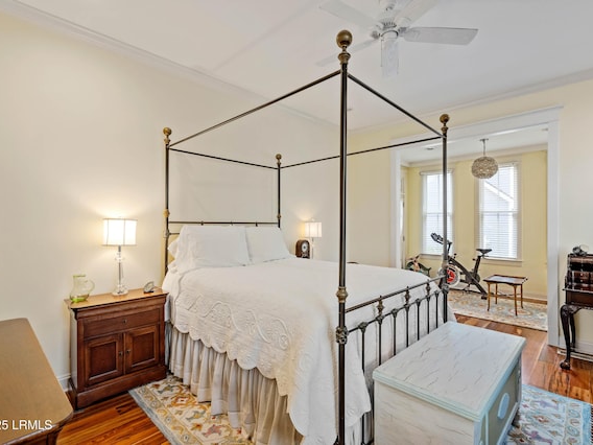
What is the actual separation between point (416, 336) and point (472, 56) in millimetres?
2630

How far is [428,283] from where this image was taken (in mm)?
2471

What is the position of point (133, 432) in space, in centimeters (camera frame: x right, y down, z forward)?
(-104, 134, 200)

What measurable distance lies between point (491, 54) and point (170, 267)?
362 centimetres

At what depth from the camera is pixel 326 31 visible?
2.57 meters

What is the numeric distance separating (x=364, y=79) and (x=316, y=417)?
10.7 feet

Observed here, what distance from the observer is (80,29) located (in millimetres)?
2566

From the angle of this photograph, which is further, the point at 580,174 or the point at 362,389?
the point at 580,174

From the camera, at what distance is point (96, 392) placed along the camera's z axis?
2274mm

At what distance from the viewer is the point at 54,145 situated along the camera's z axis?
248cm

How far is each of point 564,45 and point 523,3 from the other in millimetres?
907

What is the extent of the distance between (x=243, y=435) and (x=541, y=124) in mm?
4231

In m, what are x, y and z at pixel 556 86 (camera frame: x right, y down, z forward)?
(2.87, -1.50, 3.32)

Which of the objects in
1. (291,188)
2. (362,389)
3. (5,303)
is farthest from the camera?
(291,188)

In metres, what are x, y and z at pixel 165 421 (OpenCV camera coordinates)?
(-0.87, 1.33, 2.09)

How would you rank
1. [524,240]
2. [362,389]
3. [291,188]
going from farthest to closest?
[524,240], [291,188], [362,389]

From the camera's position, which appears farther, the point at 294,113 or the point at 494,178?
the point at 494,178

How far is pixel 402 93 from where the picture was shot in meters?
3.76

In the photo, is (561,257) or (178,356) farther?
(561,257)

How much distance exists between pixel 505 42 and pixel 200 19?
8.45ft

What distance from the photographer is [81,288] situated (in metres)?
2.42

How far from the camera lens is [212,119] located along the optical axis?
11.5 feet

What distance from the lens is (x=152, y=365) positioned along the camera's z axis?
2591 millimetres
